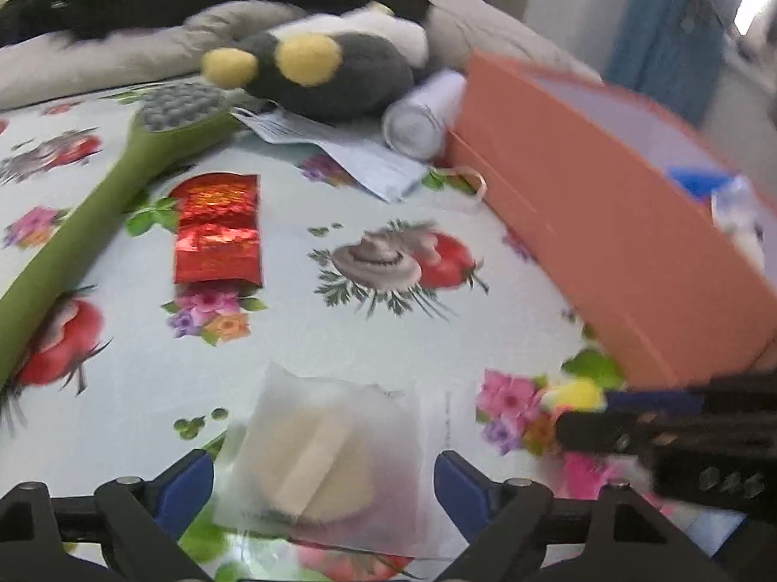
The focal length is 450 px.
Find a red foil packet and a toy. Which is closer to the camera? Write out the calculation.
Red foil packet: at (217, 236), depth: about 28.2 cm
Toy: at (327, 68), depth: about 33.1 cm
Depths: 28.2 < 33.1
Answer: red foil packet
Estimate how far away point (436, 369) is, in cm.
23.9
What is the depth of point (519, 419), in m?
0.22
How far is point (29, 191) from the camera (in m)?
0.32
